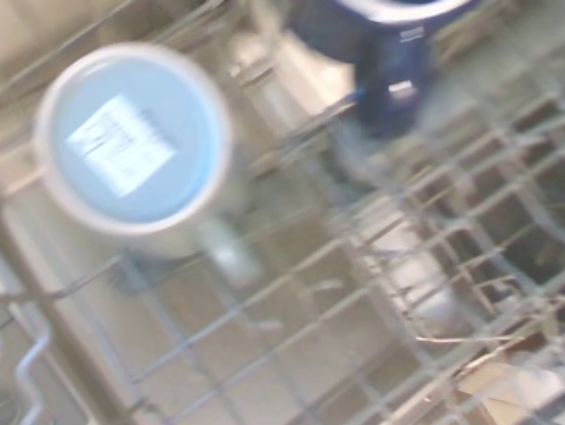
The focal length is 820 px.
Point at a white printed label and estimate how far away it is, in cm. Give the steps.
Location: (123, 148)
Endpoints: (92, 115), (149, 176)
Size in pixels = sqrt((149 - 92)**2 + (176 - 115)**2) = 83 px
True size ~ 3.3 cm
Distance from the camera = focal length * true size / size in pixels = 820 * 3.3 / 83 = 32.6 cm
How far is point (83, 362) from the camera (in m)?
0.668
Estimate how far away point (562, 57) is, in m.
0.426
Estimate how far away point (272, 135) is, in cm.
45.8
